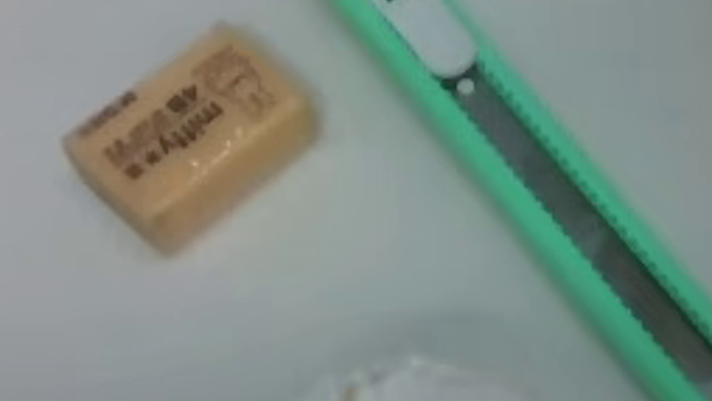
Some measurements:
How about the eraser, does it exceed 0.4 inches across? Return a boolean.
True
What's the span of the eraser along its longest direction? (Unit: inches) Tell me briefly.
About 1.4 inches, I think.
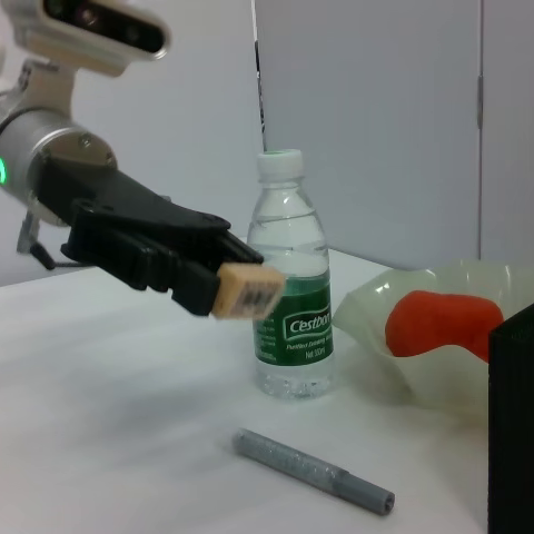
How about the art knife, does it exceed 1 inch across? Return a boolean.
False
